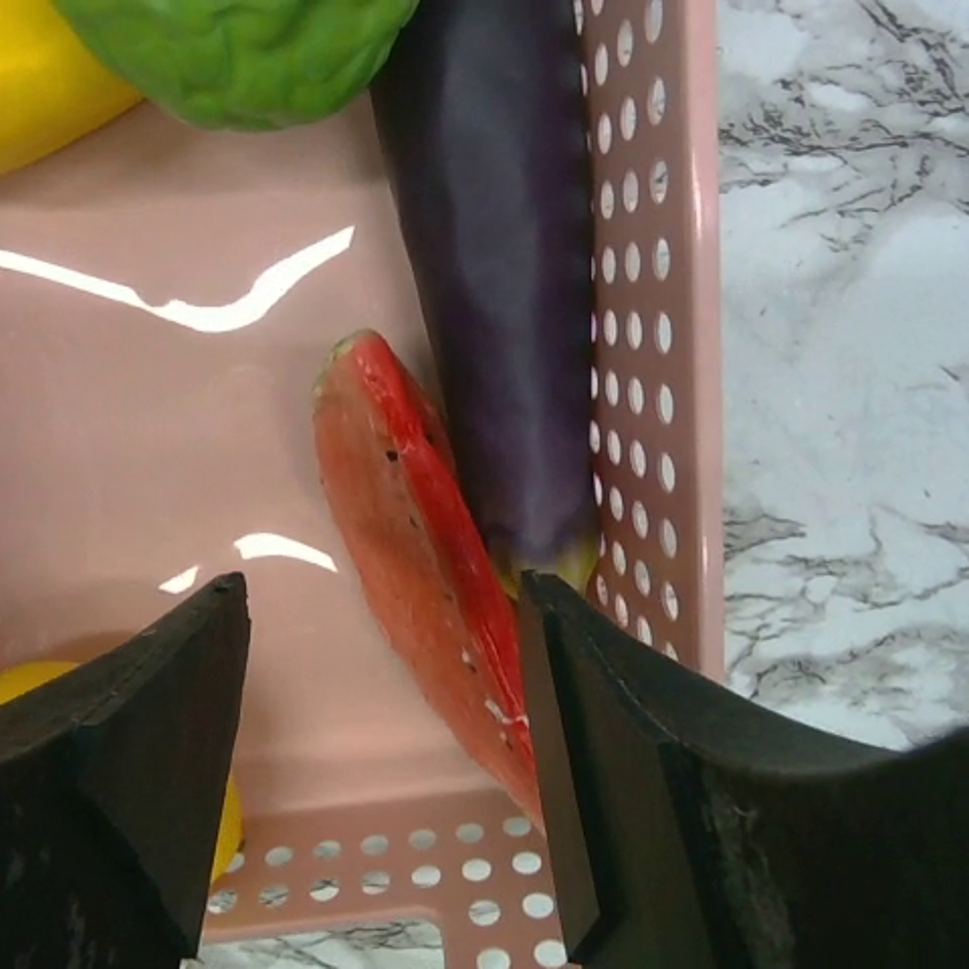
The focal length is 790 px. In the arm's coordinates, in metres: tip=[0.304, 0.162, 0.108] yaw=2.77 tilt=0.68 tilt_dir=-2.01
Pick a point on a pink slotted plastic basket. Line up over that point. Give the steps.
Pink slotted plastic basket: at (41, 372)
Where the gripper would land: (385, 533)
Gap right in the image ≈ -0.096 m
Gap up in the image ≈ 0.040 m
Image right, in the arm's axes = (cos(yaw), sin(yaw)) = (cos(2.77), sin(2.77)) = (-0.932, 0.363)
Image up, in the arm's axes = (-sin(yaw), cos(yaw)) = (-0.363, -0.932)
Move = gap right × image right + gap up × image up = -0.096 × (-0.932, 0.363) + 0.040 × (-0.363, -0.932) = (0.075, -0.072) m
New position = tip + move = (0.304, 0.162) + (0.075, -0.072) = (0.379, 0.090) m
Length of the move = √(0.075² + (-0.072)²) = 0.104 m
Lined up before moving (within 0.02 m)? 0.104 ≥ 0.02, so no
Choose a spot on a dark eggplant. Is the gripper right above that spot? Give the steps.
Dark eggplant: at (477, 91)
Where the gripper would land: (385, 533)
Gap right in the image ≈ 0.023 m
Gap up in the image ≈ 0.099 m
Image right, in the arm's axes = (cos(yaw), sin(yaw)) = (cos(2.77), sin(2.77)) = (-0.932, 0.363)
Image up, in the arm's axes = (-sin(yaw), cos(yaw)) = (-0.363, -0.932)
Move = gap right × image right + gap up × image up = 0.023 × (-0.932, 0.363) + 0.099 × (-0.363, -0.932) = (-0.057, -0.084) m
New position = tip + move = (0.304, 0.162) + (-0.057, -0.084) = (0.247, 0.078) m
Length of the move = √((-0.057)² + (-0.084)²) = 0.102 m
Lined up (within 0.02 m)? 0.102 ≥ 0.02, so no
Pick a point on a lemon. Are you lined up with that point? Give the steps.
Lemon: at (5, 681)
Where the gripper would land: (385, 533)
Gap right in the image ≈ -0.102 m
Gap up in the image ≈ -0.040 m
Image right, in the arm's axes = (cos(yaw), sin(yaw)) = (cos(2.77), sin(2.77)) = (-0.932, 0.363)
Image up, in the arm's axes = (-sin(yaw), cos(yaw)) = (-0.363, -0.932)
Move = gap right × image right + gap up × image up = -0.102 × (-0.932, 0.363) + (-0.040) × (-0.363, -0.932) = (0.110, 0.000) m
New position = tip + move = (0.304, 0.162) + (0.110, 0.000) = (0.414, 0.162) m
Length of the move = √(0.110² + 0.000²) = 0.110 m
Lined up (within 0.02 m)? 0.110 ≥ 0.02, so no
